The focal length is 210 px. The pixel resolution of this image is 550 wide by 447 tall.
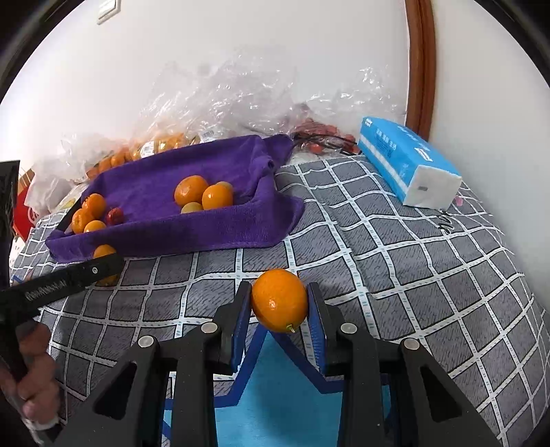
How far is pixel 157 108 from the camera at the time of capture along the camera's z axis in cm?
35.4

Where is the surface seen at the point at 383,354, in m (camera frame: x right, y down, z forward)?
(0.038, 0.044, 0.062)

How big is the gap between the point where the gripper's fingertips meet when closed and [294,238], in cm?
7.0

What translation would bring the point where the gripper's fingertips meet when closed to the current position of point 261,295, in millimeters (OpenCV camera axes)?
(-10, -6, -27)

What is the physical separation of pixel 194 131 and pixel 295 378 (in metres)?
0.421

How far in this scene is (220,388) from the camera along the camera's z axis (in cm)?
9.7

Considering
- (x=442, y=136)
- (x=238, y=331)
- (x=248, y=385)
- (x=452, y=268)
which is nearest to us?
(x=238, y=331)

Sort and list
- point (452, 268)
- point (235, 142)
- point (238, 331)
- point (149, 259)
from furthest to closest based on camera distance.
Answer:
point (235, 142), point (149, 259), point (452, 268), point (238, 331)

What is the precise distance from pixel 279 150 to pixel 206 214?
0.674 ft

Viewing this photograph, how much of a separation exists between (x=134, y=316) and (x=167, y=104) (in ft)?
1.425

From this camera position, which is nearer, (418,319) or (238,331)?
(238,331)

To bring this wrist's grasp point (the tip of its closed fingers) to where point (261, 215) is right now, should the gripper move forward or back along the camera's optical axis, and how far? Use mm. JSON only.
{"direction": "forward", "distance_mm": 44}

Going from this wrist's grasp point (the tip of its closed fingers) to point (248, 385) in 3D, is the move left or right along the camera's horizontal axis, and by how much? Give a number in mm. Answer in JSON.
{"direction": "left", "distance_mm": 19}

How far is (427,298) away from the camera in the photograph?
12.6cm

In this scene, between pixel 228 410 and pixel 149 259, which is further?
pixel 149 259

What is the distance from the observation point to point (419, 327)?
11.1 cm

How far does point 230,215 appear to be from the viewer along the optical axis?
0.171 meters

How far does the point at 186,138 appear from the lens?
1.191 ft

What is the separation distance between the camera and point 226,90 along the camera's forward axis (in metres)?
0.325

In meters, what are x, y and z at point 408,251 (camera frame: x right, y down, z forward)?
(0.111, 0.015, 0.157)

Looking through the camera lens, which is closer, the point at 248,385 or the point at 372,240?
the point at 248,385

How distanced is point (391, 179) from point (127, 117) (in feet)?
2.055

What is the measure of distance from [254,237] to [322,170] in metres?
0.156

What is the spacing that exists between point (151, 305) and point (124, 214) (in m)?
0.173

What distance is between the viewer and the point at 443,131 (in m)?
0.342

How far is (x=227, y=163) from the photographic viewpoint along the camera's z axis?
1.009 feet

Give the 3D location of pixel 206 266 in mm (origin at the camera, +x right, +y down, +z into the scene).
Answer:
(-62, 27, 171)
